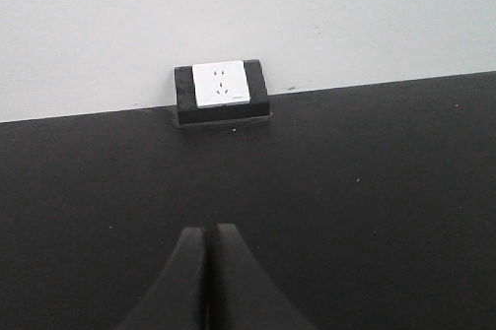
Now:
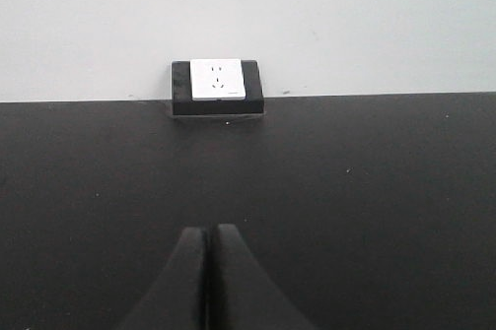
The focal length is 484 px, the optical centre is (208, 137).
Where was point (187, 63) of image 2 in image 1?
[189, 69]
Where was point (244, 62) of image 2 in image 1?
[246, 63]
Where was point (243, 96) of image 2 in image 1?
[247, 100]
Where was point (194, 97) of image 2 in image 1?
[199, 104]
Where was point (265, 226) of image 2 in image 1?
[280, 249]
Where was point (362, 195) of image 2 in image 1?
[374, 206]
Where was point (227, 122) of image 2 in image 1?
[233, 128]
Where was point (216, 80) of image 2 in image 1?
[220, 85]
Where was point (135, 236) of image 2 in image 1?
[153, 270]
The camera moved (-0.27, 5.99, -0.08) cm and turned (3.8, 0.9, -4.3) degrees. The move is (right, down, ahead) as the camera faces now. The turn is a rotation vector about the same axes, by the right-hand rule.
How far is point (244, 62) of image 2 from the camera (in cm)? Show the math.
In image 1: (246, 63)
Lens distortion: small
Without the rotation = (246, 63) rotated by (-3.8, -0.9, 4.3) degrees = (242, 98)
Shift in y = 98 - 62 = 36 px
Pixels from centre = 98 - 137 = -39 px
Depth = (focal length * move down - pixels from centre * move ahead) / shift = (484 * 5.99 - (-39) * (-0.08)) / 36 = (2899.16 - 3.12) / 36 = 2896.04 / 36 = 80.4 cm
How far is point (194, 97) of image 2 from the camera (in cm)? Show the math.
In image 1: (199, 104)
Lens distortion: small
Without the rotation = (199, 104) rotated by (-3.8, -0.9, 4.3) degrees = (193, 135)
Shift in y = 135 - 97 = 38 px
Pixels from centre = 135 - 137 = -2 px
Depth = (focal length * move down - pixels from centre * move ahead) / shift = (484 * 5.99 - (-2) * (-0.08)) / 38 = (2899.16 - 0.16) / 38 = 2899 / 38 = 76.3 cm
